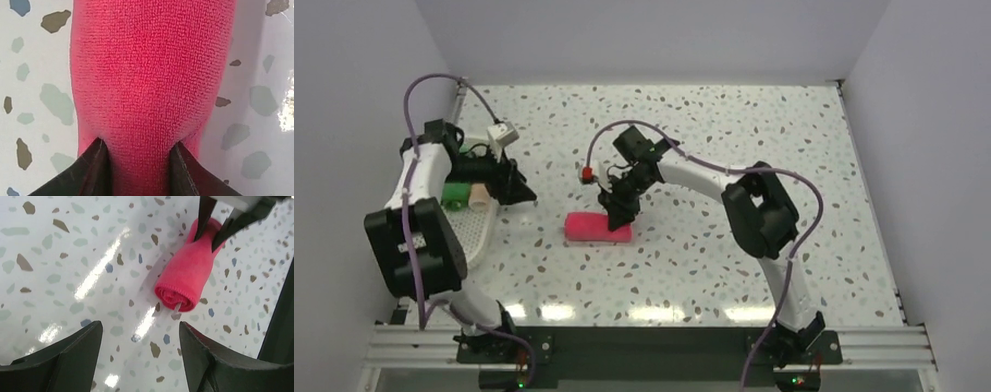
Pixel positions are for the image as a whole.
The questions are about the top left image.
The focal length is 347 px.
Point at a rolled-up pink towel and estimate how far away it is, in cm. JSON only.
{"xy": [153, 21], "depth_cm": 11.6}
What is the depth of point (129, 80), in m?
0.121
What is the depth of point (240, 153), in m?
0.171
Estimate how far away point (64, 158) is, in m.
0.201
